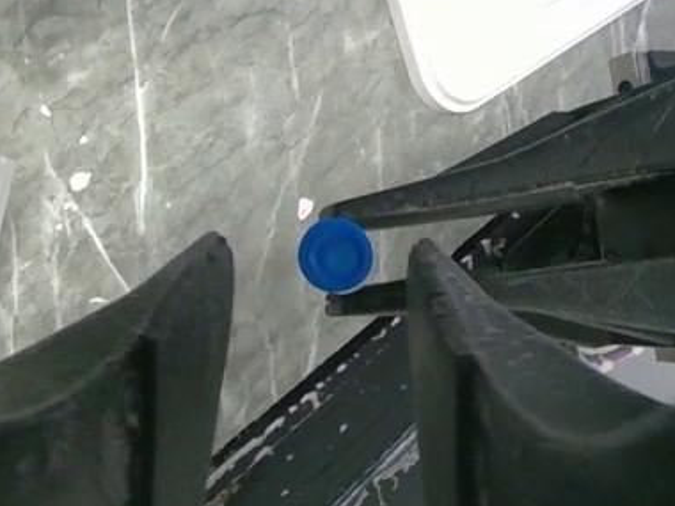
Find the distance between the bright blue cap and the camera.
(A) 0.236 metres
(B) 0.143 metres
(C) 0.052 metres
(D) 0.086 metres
B
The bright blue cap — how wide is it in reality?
0.014 metres
